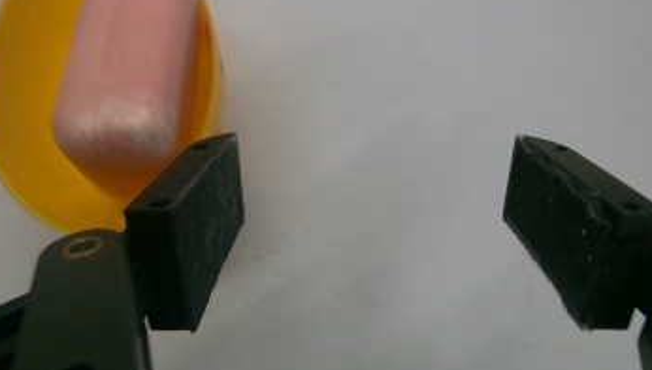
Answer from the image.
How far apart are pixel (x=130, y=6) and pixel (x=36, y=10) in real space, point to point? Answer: About 6.2 cm.
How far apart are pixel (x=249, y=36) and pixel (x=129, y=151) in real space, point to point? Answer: About 12.3 cm.
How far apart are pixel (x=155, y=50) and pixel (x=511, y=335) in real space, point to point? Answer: About 16.1 cm.
